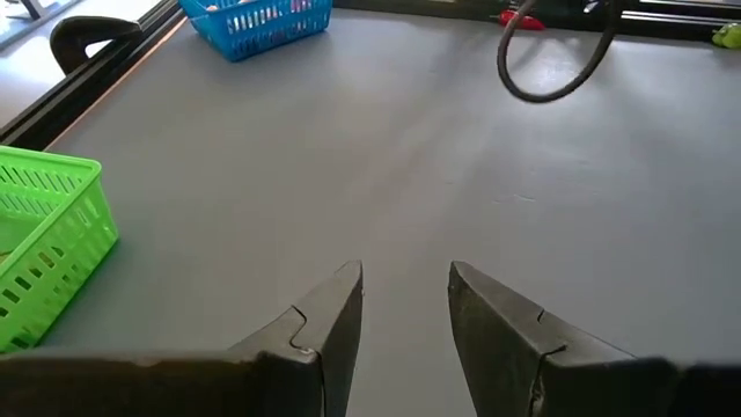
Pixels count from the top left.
(1) Measuring sideways from the green basket at (58, 227), which edge of the frame, left or right, could a ruler reach in the shortest distance?
Solution: Left.
(2) If the green basket at (58, 227) were pushed a little toward the right edge of the frame, would it get farther from the centre?
Solution: No.
